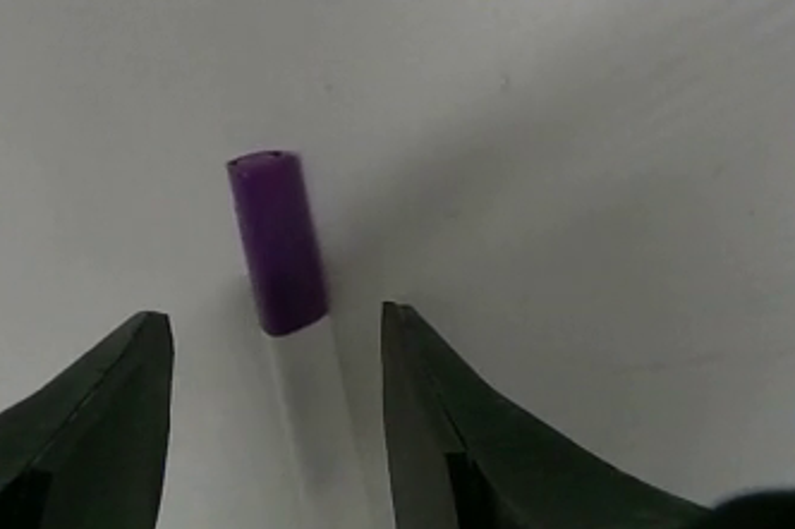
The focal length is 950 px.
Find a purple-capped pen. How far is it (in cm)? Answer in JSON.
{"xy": [274, 221], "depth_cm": 16.4}
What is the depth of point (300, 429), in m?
0.181
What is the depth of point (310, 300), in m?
0.169
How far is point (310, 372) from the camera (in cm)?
17.6
